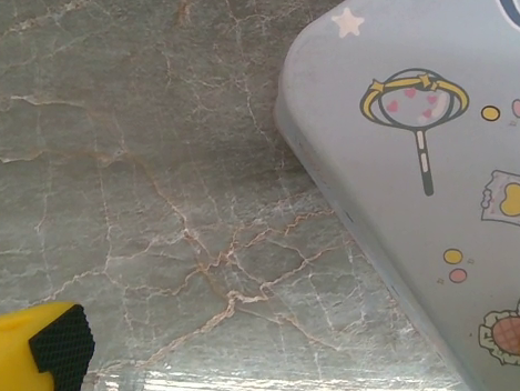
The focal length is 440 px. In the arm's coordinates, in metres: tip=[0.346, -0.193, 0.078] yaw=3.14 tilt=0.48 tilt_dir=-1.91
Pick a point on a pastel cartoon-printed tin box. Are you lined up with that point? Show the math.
Pastel cartoon-printed tin box: at (471, 84)
Where the gripper would land: (276, 257)
Error right in the image ≈ 0.038 m
Error up in the image ≈ 0.051 m
Image right, in the arm's axes = (cos(yaw), sin(yaw)) = (cos(3.14), sin(3.14)) = (-1.000, 0.002)
Image up, in the arm's axes = (-sin(yaw), cos(yaw)) = (-0.002, -1.000)
Move = error right × image right + error up × image up = 0.038 × (-1.000, 0.002) + 0.051 × (-0.002, -1.000) = (-0.038, -0.051) m
Target = tip + move = (0.346, -0.193) + (-0.038, -0.051) = (0.308, -0.244) m
Distance to move = √((-0.038)² + (-0.051)²) = 0.064 m
Lined up (within 0.02 m)? 0.064 ≥ 0.02, so no
